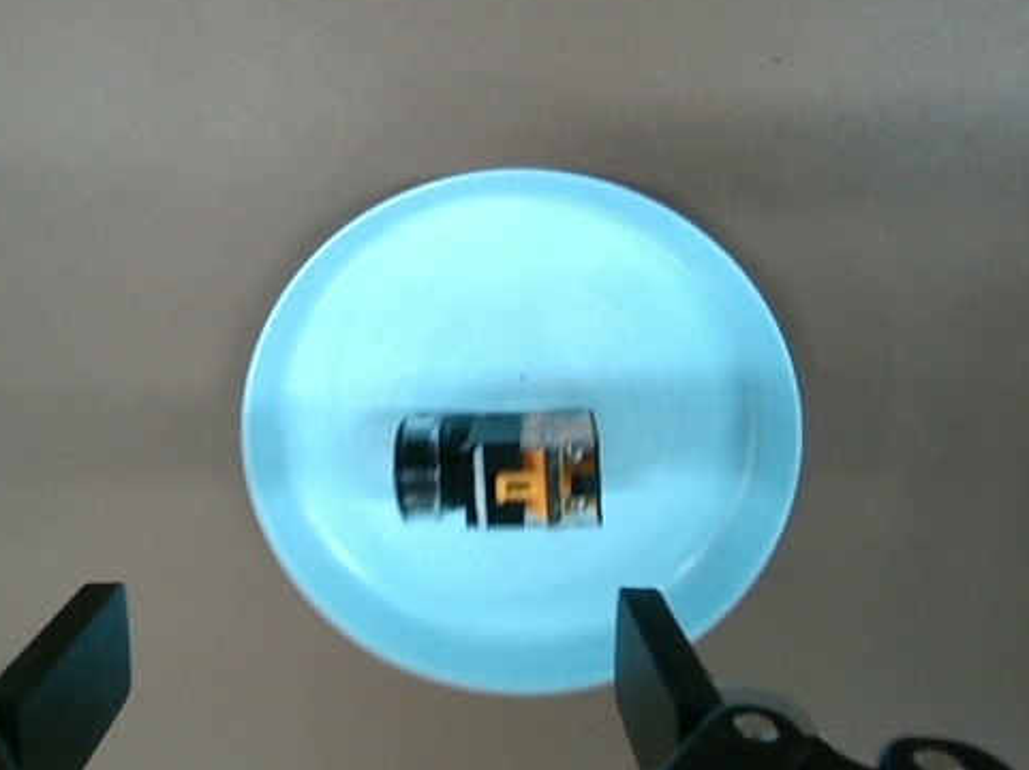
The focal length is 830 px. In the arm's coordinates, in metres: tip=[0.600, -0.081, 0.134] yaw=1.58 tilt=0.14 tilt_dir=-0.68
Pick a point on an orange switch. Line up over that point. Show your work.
Orange switch: at (501, 467)
Spot straight below the gripper: (421, 447)
Gap right in the picture ≈ 0.026 m
Gap up in the picture ≈ -0.004 m
Picture right, in the arm's axes = (cos(yaw), sin(yaw)) = (cos(1.58), sin(1.58)) = (-0.009, 1.000)
Picture up, in the arm's axes = (-sin(yaw), cos(yaw)) = (-1.000, -0.009)
Move = gap right * picture right + gap up * picture up = 0.026 * (-0.009, 1.000) + (-0.004) * (-1.000, -0.009) = (0.004, 0.026) m
Goal = tip + move = (0.600, -0.081) + (0.004, 0.026) = (0.604, -0.055) m
Distance to move = sqrt(0.004^2 + 0.026^2) = 0.026 m
Lined up already (within 0.02 m)? 0.026 >= 0.02, so no
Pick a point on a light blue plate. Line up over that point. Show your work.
Light blue plate: at (525, 279)
Spot straight below the gripper: (421, 447)
Gap right in the picture ≈ 0.033 m
Gap up in the picture ≈ 0.052 m
Picture right, in the arm's axes = (cos(yaw), sin(yaw)) = (cos(1.58), sin(1.58)) = (-0.009, 1.000)
Picture up, in the arm's axes = (-sin(yaw), cos(yaw)) = (-1.000, -0.009)
Move = gap right * picture right + gap up * picture up = 0.033 * (-0.009, 1.000) + 0.052 * (-1.000, -0.009) = (-0.052, 0.033) m
Goal = tip + move = (0.600, -0.081) + (-0.052, 0.033) = (0.548, -0.048) m
Distance to move = sqrt((-0.052)^2 + 0.033^2) = 0.062 m
Lined up already (within 0.02 m)? 0.062 >= 0.02, so no
